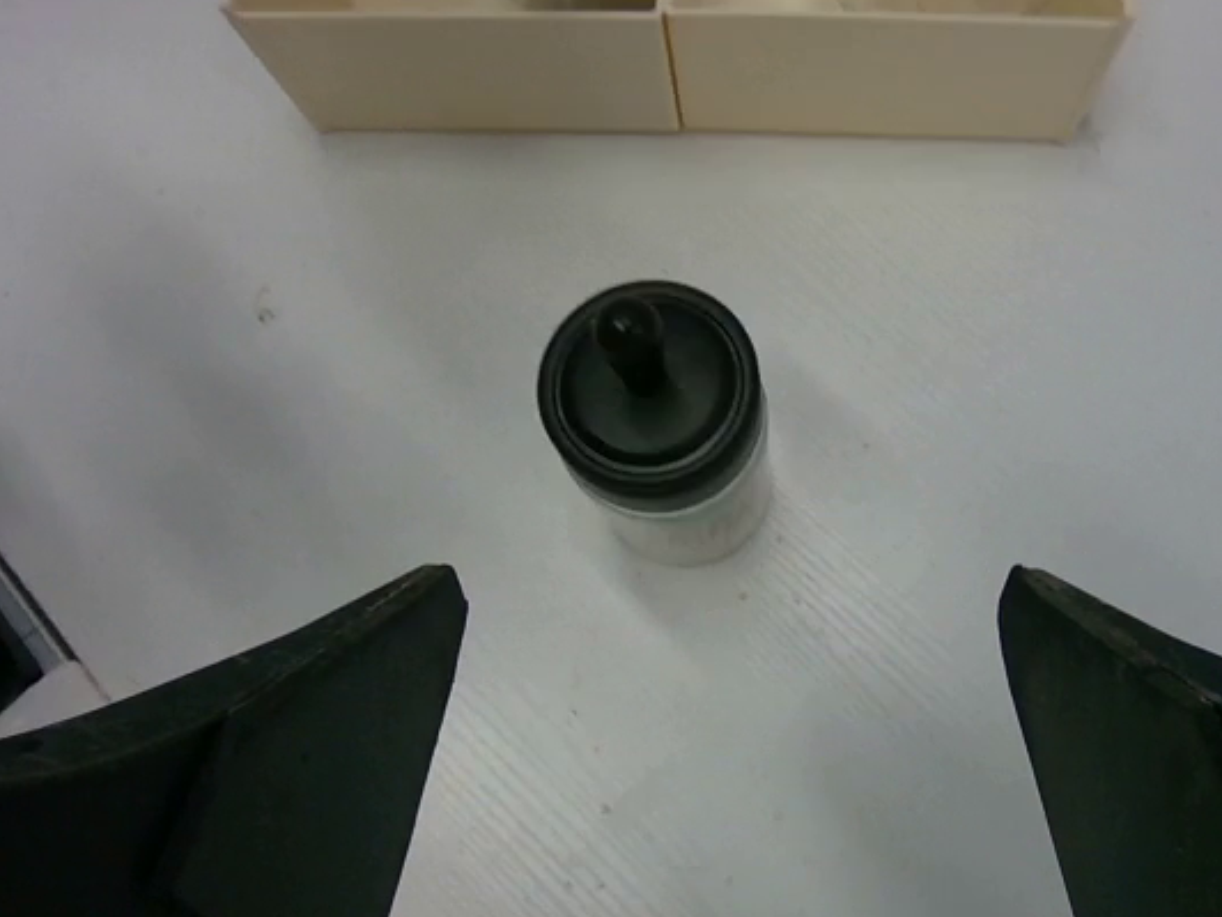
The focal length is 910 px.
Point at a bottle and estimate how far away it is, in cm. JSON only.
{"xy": [653, 410], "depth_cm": 24.0}
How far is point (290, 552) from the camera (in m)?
0.35
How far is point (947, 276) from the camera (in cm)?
37.0
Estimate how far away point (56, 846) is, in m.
0.06
